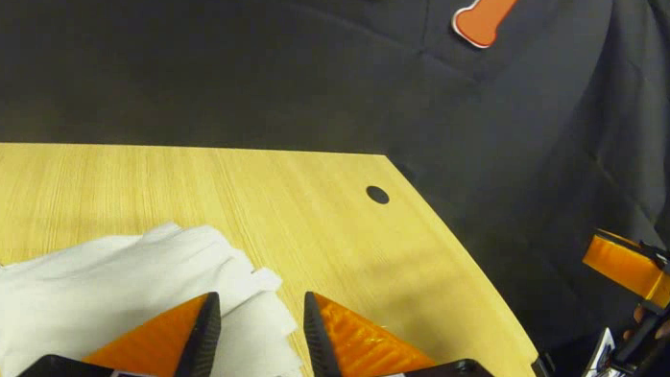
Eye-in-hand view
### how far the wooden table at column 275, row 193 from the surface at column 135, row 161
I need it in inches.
9.9 inches

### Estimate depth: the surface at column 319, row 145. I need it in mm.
630 millimetres

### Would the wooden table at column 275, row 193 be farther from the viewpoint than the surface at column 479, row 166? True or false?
false

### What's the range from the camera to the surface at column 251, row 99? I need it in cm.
44.9 centimetres

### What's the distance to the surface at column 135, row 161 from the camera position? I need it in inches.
16.7 inches

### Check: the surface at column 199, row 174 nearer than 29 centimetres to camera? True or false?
false

